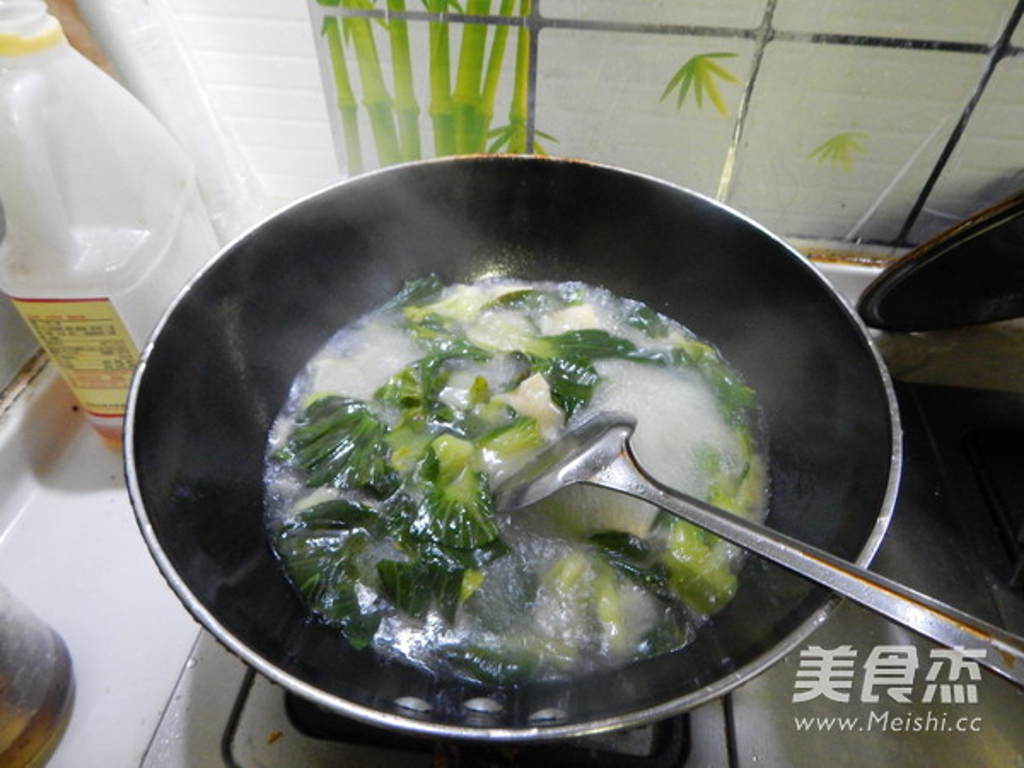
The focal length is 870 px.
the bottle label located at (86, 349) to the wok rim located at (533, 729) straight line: 28.3 cm
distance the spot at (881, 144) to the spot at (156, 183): 37.7 cm
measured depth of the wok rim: 29.1 cm
